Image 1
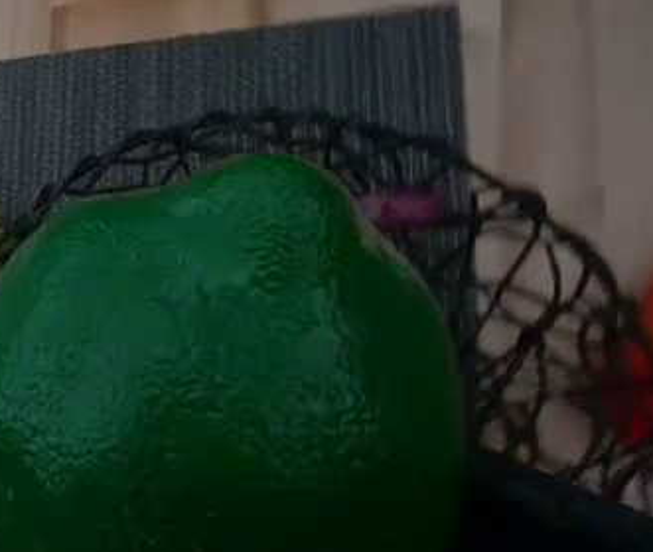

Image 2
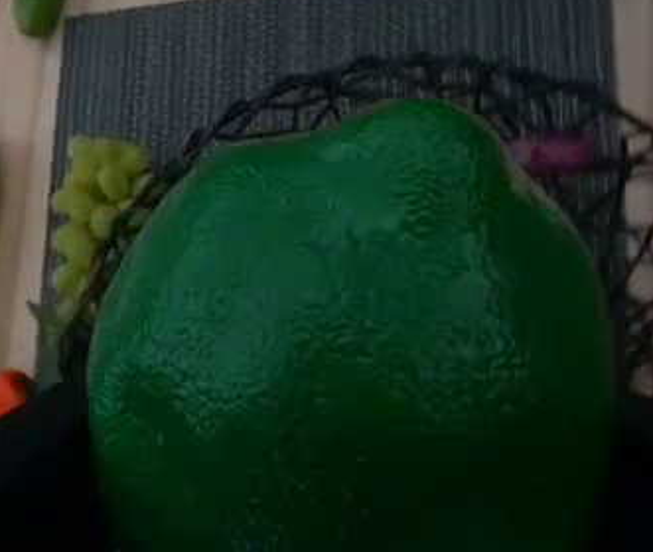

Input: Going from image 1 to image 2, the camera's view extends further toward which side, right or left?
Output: left
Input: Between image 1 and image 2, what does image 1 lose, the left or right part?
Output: left
